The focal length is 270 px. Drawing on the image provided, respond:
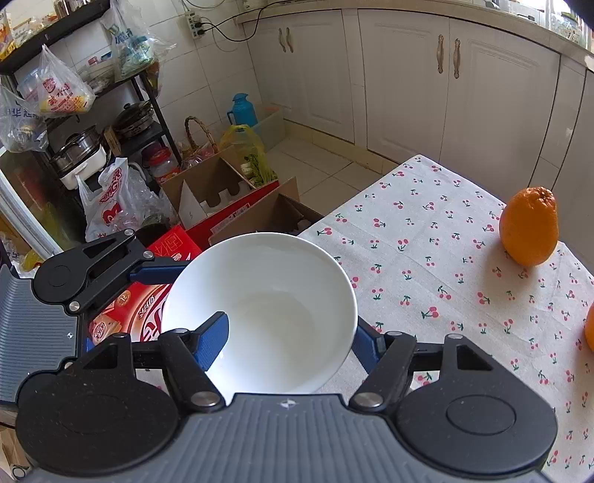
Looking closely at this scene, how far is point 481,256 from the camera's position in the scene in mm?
264

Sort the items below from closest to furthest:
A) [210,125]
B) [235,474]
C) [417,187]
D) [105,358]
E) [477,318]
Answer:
[235,474]
[105,358]
[477,318]
[417,187]
[210,125]

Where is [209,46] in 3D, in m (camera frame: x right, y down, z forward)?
(-0.450, -1.199, 1.215)

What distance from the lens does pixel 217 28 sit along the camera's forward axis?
3.760 ft

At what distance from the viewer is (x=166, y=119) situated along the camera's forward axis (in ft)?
4.452

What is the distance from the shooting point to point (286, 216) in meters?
0.803

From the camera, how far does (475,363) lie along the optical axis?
0.226ft

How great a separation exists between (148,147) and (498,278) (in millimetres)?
1556

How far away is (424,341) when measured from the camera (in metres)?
0.225

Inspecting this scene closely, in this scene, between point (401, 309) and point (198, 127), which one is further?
point (198, 127)

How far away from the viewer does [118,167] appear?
853 millimetres

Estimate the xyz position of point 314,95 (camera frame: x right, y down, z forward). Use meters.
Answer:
(0.139, -0.830, 1.268)

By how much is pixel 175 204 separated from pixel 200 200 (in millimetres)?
101

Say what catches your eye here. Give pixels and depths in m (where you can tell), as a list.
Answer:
- shelf [92, 111]
- cherry-print tablecloth [426, 260]: 0.277 m

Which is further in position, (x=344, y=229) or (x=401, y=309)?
(x=344, y=229)

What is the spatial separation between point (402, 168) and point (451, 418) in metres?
0.399

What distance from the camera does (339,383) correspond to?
0.714 ft

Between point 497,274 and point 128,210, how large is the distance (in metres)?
1.152
